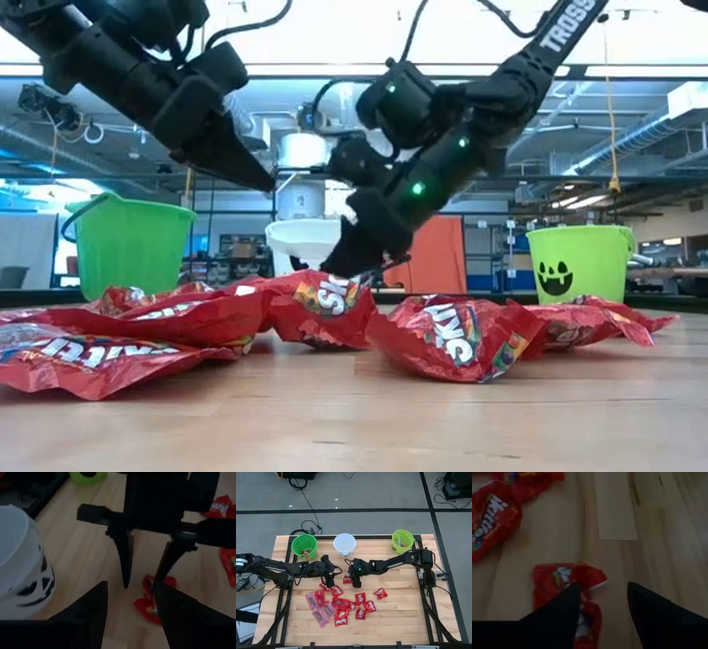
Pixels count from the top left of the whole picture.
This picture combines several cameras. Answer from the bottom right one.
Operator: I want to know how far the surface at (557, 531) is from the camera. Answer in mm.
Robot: 163 millimeters
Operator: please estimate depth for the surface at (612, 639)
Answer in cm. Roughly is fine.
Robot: 12 centimeters
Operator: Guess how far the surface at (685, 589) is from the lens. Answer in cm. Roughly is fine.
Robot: 15 centimeters
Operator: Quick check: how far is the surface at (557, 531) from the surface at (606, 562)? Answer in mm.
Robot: 59 millimeters
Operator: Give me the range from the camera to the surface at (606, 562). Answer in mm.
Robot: 152 millimeters
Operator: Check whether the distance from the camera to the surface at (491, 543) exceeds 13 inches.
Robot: No
